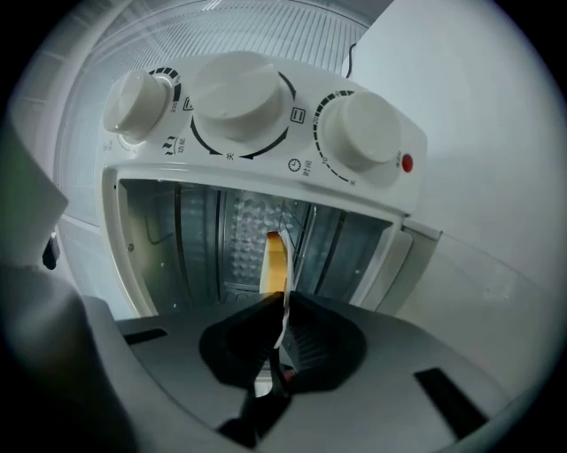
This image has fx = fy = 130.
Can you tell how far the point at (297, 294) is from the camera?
It's 3.9 in away.

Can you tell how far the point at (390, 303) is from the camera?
It's 3.9 in away.

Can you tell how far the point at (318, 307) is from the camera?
It's 2.9 in away.

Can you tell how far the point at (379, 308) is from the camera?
It's 4.3 in away.

